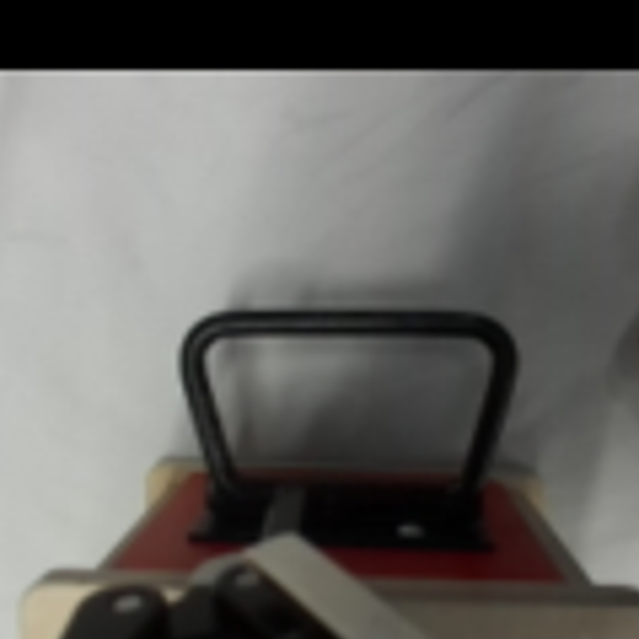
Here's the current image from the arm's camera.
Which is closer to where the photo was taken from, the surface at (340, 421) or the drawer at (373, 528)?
drawer at (373, 528)
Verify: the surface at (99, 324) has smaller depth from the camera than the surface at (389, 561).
No
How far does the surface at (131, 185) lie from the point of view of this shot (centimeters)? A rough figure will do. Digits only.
25
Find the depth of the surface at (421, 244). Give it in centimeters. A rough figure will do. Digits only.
24
